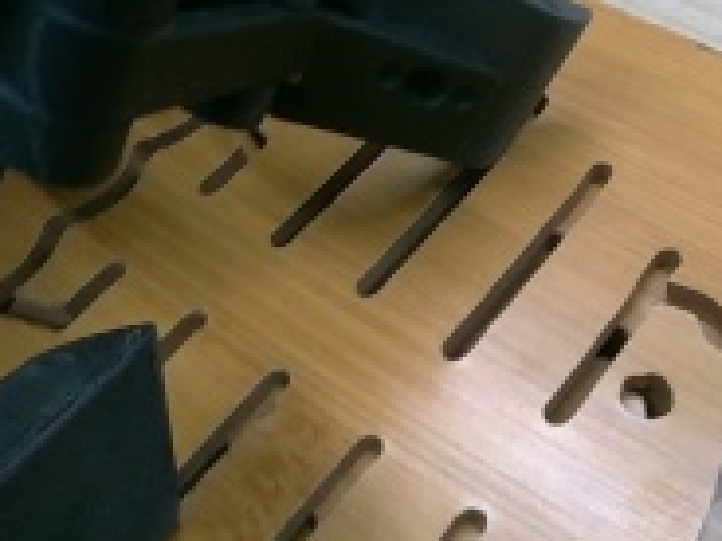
How much distance separates the camera from point x=362, y=425 (millimetres)? Number only. -> 103
Could you tell me how far apart point x=80, y=417 and point x=154, y=393 really are (millimetres)? Number only. -> 12
Report the depth value at point x=202, y=503. (in millimetres) Number only. -> 92
From the camera's point of view, is point x=80, y=417 or point x=621, y=221 farther away? -> point x=621, y=221
So is point x=111, y=111 further from the camera than 30 mm, would you say? Return a boolean. -> true
I'd like to know the distance between point x=111, y=346 and point x=111, y=111. (in millimetres) Number only. -> 23
Compute the norm of the vector from point x=621, y=221 to point x=202, y=503. (in millimetres) Number only. -> 61
